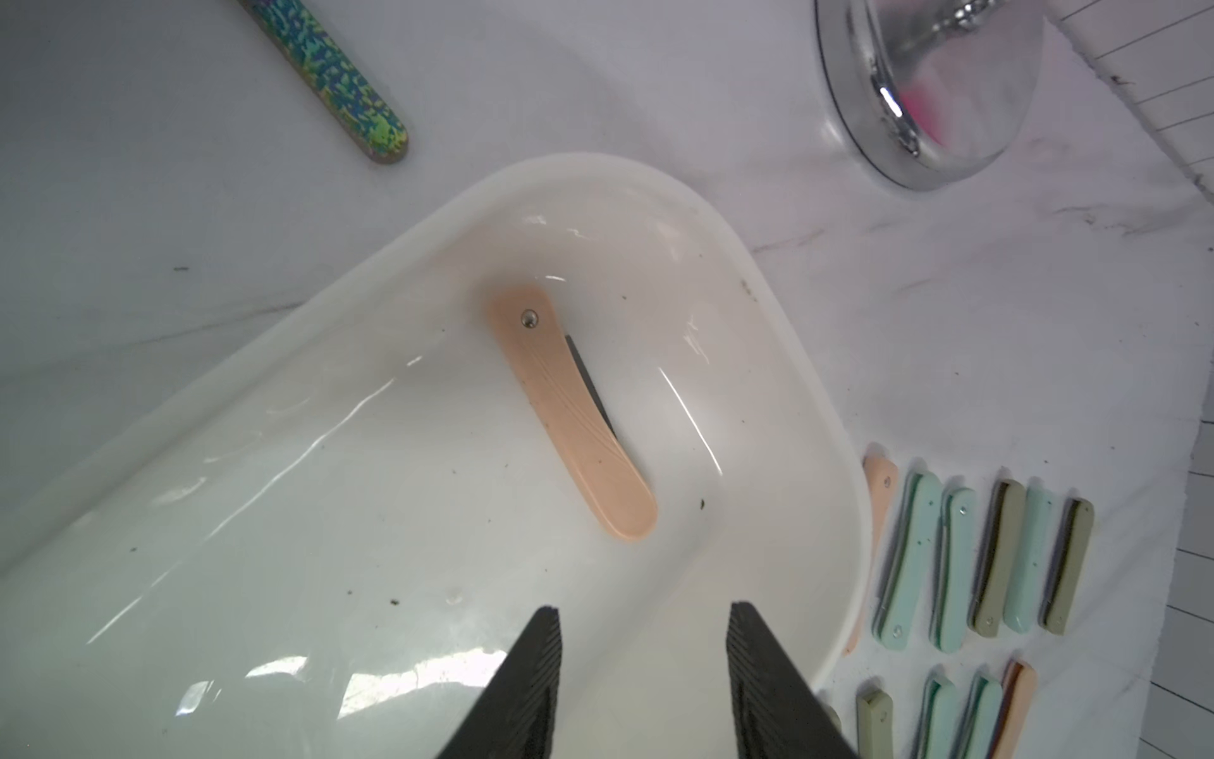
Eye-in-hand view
> How far away from the viewer does the white storage box sit? Use cm. Number only.
12.5
> Am I right that the peach-handled fruit knife is wider than 1cm?
Yes
> Longest side of the peach-handled fruit knife — how long? Use cm. Number only.
10.4
